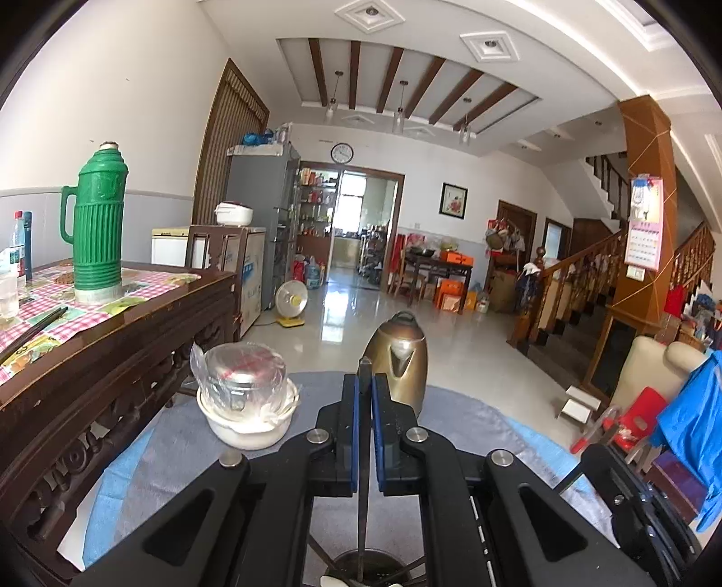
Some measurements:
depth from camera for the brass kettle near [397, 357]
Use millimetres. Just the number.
500

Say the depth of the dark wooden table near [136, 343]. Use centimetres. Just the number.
37.3

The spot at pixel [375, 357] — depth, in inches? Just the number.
20.6

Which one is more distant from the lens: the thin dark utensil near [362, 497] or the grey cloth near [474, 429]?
grey cloth

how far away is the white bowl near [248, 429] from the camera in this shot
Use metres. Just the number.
0.366

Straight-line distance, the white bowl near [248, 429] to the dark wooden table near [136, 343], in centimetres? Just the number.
26.2

